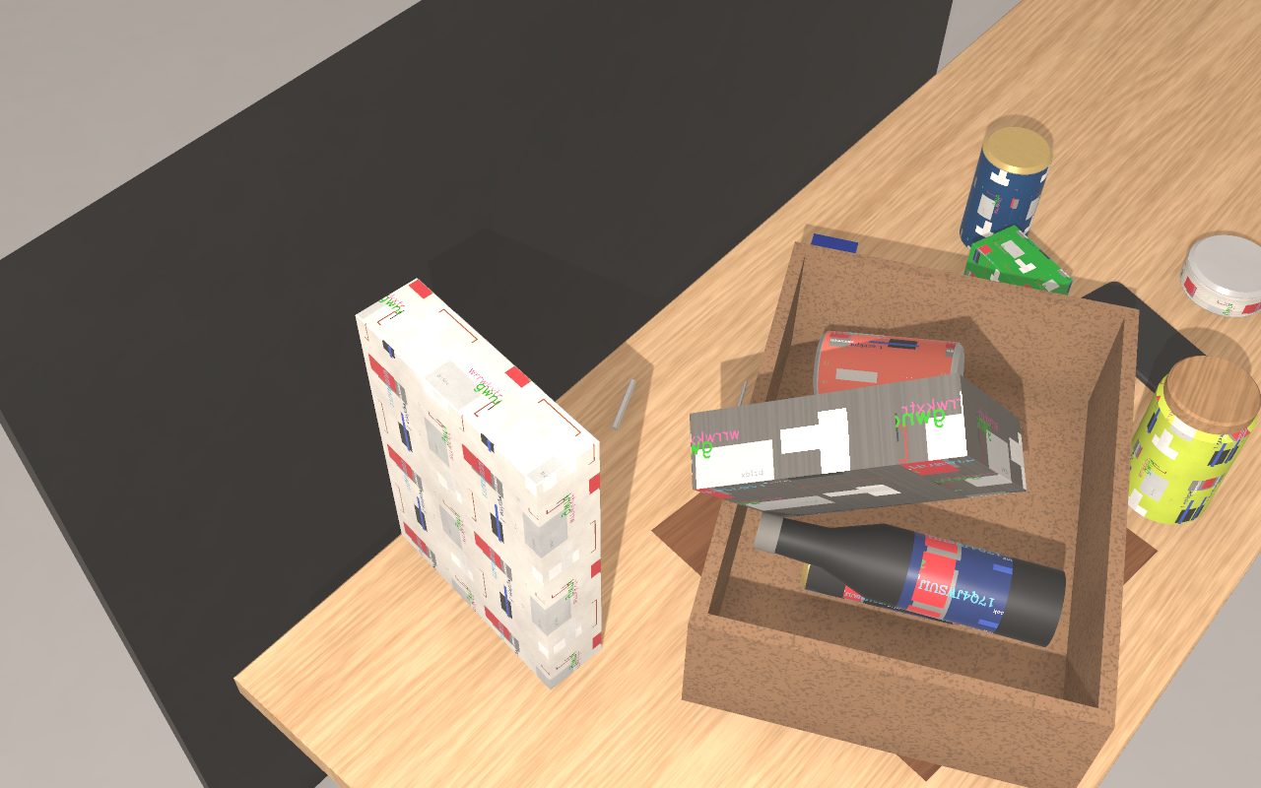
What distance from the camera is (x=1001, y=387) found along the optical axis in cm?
129.1

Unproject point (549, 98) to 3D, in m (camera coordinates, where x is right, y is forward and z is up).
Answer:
(-0.079, 1.365, 0.289)

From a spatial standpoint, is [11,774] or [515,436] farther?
[11,774]

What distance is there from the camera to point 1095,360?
4.062ft

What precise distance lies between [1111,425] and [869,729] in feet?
1.067

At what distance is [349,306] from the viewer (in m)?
1.294

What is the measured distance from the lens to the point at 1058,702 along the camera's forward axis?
0.964 meters

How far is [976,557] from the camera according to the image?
105.0cm

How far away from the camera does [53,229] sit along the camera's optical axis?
3.290 feet

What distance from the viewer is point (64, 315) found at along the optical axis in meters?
1.030

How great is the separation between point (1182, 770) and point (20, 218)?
2.029 meters

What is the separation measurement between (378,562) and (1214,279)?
0.827 metres

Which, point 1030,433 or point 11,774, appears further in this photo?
point 11,774

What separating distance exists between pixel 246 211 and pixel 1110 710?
75.3cm

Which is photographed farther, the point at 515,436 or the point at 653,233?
the point at 653,233

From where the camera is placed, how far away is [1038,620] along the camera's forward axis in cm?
103.4

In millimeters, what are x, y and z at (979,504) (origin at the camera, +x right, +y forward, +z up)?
(302, 1209, -96)

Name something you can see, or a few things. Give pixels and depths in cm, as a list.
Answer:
- can (1006, 183): 131.7 cm
